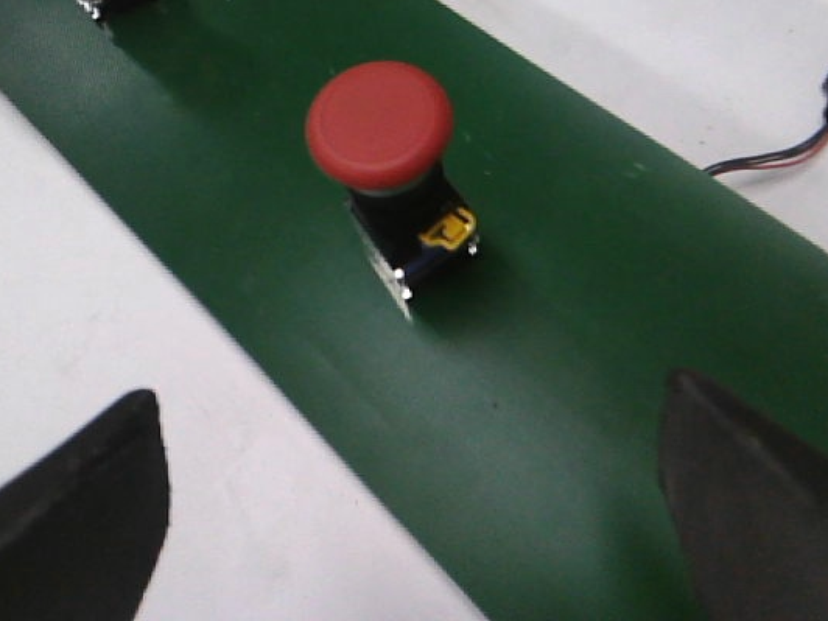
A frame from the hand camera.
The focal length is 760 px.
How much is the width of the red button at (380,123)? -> 1.4 inches
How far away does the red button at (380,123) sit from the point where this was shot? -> 7.4 inches
